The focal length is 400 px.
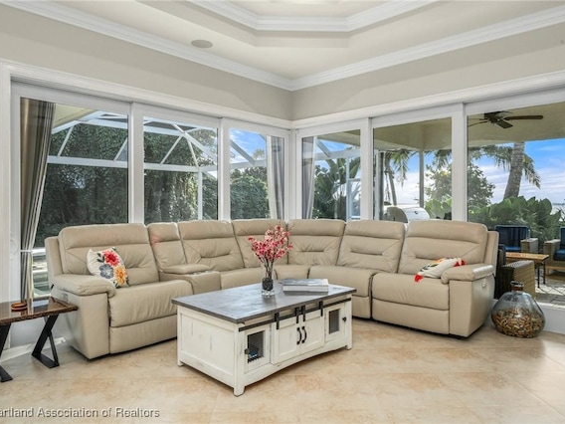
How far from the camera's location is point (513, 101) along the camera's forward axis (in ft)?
12.6

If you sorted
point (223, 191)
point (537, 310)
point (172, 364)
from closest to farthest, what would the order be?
point (172, 364) < point (537, 310) < point (223, 191)

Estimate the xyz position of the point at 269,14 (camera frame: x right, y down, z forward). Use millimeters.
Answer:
(-130, -1947, 3937)

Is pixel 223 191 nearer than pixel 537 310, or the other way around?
pixel 537 310

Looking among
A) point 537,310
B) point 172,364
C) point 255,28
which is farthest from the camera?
point 255,28

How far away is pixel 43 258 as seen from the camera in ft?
11.8

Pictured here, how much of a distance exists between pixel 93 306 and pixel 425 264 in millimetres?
2986

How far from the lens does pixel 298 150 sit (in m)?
5.69

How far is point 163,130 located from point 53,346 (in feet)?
7.89

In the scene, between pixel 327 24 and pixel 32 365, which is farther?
pixel 327 24

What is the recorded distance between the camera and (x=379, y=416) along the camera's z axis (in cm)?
217

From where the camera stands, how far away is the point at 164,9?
11.5 ft

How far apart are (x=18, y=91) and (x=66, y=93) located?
1.24ft

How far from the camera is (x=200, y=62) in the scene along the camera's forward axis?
457 cm

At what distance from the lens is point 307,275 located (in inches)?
174

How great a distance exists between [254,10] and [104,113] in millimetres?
1777

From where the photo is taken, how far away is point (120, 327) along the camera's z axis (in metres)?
3.06

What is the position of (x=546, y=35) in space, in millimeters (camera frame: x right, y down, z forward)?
(2384, -1594, 3515)

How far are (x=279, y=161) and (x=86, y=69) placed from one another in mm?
2690

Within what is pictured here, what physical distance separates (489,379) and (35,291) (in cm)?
371

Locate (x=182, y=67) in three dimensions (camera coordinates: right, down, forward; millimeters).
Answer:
(-1099, -1596, 4436)

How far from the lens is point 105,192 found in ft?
13.2

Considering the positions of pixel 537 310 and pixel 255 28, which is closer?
pixel 537 310
